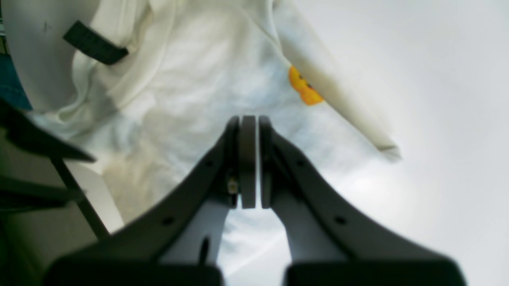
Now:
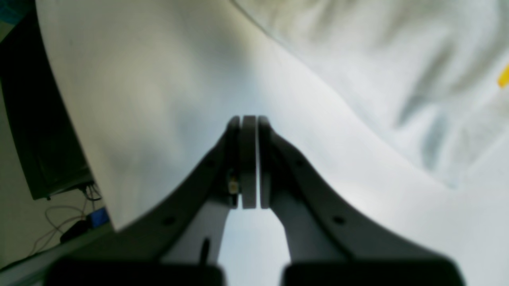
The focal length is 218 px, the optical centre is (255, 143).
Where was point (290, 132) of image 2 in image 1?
hidden
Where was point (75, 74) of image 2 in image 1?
[79, 168]
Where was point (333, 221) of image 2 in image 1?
on the gripper
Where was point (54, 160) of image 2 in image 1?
hidden
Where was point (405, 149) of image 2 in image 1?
hidden
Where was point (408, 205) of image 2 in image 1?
hidden
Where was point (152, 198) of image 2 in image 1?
hidden
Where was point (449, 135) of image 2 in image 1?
hidden
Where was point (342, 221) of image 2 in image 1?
on the gripper
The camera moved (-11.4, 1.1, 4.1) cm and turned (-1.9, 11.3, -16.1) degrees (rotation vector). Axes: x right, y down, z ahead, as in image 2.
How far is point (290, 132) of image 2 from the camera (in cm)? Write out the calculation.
Same point in image 1: hidden, so can't triangulate
Depth ≈ 14.5 cm
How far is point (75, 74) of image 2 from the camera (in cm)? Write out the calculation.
Same point in image 1: (79, 168)
Lens distortion: small
With the camera's turn undone = (79, 168) rotated by (1.9, -11.3, 16.1) degrees = (-5, 98)
Parallax in x = -5 - 75 = -80 px
Pixels from centre = -5 - 255 = -260 px
Depth = (focal length · move right - pixels from centre · move ahead) / parallax = (218 · (-11.4) - (-260) · 4.1) / (-80) = (-2485.2 - (-1066)) / (-80) = -1419.2 / (-80) = 17.7 cm
